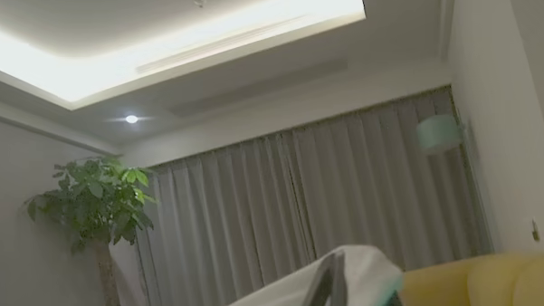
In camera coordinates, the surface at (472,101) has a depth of 9.1 ft.
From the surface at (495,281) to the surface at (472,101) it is 5.2 ft.
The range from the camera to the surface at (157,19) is 9.7 ft.
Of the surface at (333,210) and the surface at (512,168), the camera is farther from the surface at (333,210).
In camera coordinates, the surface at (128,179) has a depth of 11.1 ft.
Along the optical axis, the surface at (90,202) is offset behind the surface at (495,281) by 5.6 ft.
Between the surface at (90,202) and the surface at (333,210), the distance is 5.6 ft.
